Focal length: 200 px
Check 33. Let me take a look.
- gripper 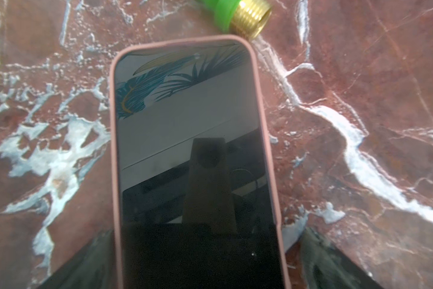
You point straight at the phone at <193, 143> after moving 0.6 cm left and 3.5 cm up.
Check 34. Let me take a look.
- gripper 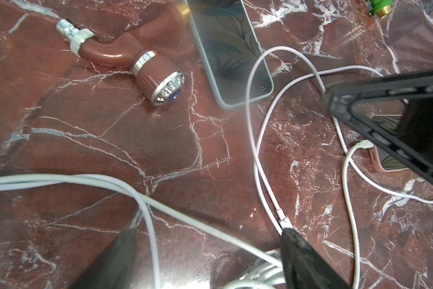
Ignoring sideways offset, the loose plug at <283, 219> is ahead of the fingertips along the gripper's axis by 8.0 cm.
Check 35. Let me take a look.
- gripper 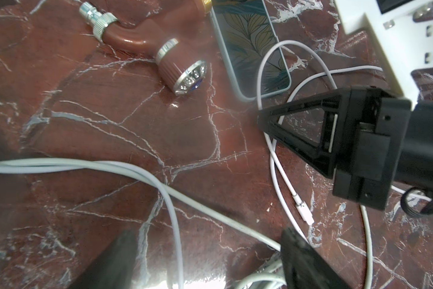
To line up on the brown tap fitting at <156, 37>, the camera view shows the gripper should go up.
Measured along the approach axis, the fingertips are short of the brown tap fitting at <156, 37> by 12.0 cm.
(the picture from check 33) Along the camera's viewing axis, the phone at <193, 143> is 9.8 cm out.
